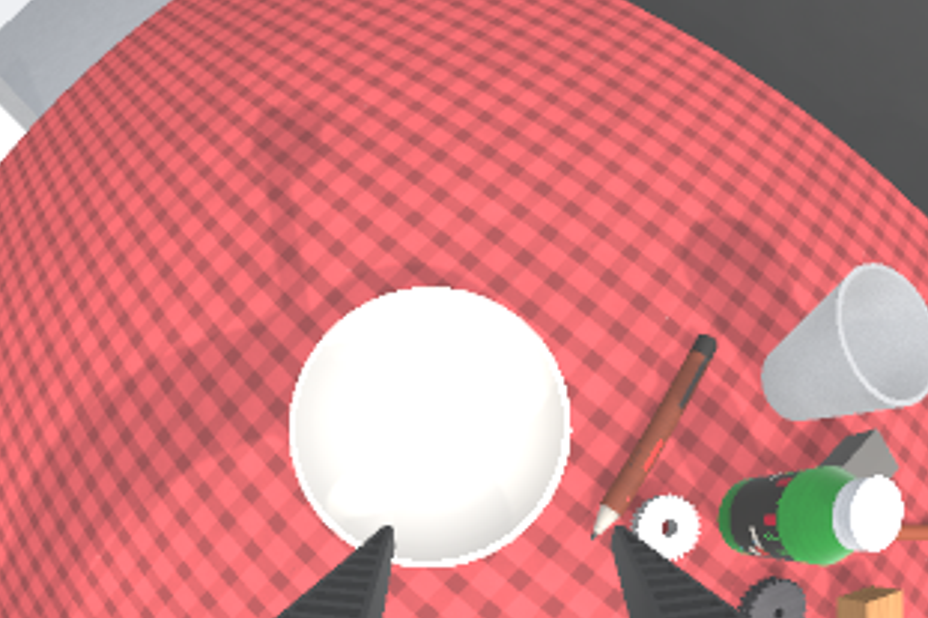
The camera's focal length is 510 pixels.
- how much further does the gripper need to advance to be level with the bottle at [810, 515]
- About 0.5 cm, forward only.
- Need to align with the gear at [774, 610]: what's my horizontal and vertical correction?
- That's 15.6 cm to the right and 9.8 cm down.
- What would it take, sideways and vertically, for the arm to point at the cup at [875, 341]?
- 21.7 cm to the right and 4.5 cm up should do it.
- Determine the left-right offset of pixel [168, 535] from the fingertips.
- 20.6 cm to the left.
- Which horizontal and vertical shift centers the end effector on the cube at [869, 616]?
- Shift it 21.6 cm to the right and 10.0 cm down.
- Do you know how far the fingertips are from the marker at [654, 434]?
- About 13.0 cm.
